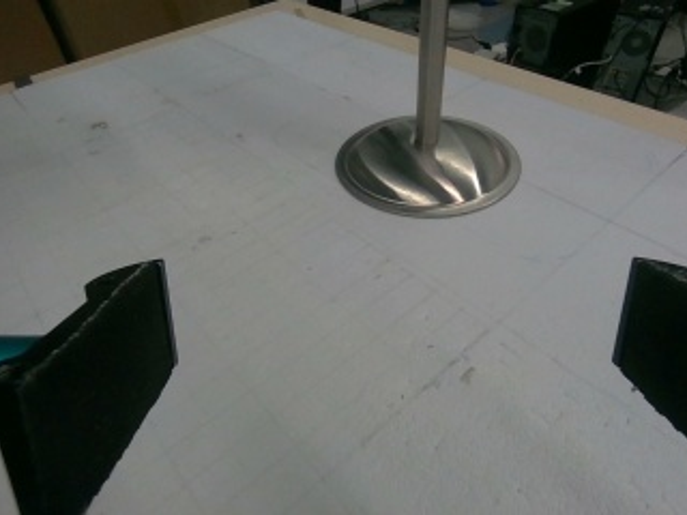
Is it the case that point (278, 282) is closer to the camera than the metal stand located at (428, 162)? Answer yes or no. yes
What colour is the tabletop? The tabletop is a greyish white.
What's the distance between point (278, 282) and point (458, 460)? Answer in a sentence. A straight line from point (278, 282) to point (458, 460) would be 0.147 m long.
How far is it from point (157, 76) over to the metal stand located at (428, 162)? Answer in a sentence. Between point (157, 76) and the metal stand located at (428, 162), the distance is 0.372 m.
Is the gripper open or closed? It's open
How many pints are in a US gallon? Eight pints
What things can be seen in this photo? Gripper fingers, round-based metal stand, table, computer equipment
